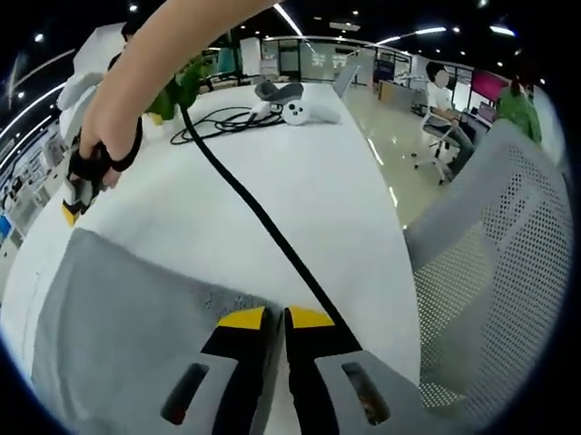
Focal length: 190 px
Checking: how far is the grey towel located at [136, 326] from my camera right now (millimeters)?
111 millimeters.

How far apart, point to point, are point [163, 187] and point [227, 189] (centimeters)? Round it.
12 centimeters.

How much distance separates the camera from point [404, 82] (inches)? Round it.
157 inches.

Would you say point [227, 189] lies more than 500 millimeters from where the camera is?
Nope.

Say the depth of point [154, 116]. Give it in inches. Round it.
15 inches.

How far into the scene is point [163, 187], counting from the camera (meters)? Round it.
0.26 meters.

